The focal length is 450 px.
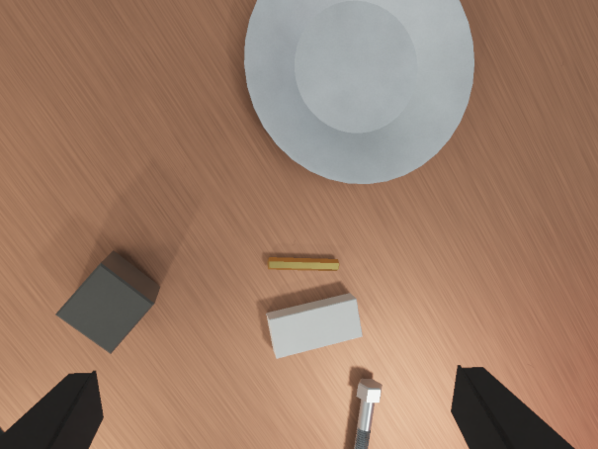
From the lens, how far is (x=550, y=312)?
0.351 meters

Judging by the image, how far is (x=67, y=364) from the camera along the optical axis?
0.281 metres

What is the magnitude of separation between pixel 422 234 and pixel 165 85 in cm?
20.0

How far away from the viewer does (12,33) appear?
0.818 feet

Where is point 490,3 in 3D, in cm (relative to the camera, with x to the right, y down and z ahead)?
(13.2, -15.3, 30.7)

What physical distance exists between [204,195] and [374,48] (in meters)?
0.146

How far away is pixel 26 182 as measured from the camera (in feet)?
0.859

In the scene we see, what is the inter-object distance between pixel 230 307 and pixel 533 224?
0.753ft

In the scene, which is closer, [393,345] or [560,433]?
[393,345]

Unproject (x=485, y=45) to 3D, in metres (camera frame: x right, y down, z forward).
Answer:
(0.130, -0.124, 0.311)

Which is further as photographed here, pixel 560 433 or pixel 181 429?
pixel 560 433

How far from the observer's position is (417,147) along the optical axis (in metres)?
0.295

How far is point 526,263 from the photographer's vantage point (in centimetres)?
34.1

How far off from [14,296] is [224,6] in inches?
8.64

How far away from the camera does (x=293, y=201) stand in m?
0.297

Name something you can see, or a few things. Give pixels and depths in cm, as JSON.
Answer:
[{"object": "plate", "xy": [359, 60], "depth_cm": 29.0}, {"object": "block", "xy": [314, 324], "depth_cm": 29.8}, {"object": "bolt", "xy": [365, 420], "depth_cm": 31.7}, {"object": "cube", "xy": [110, 302], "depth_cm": 24.6}]

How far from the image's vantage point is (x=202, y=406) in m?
0.304
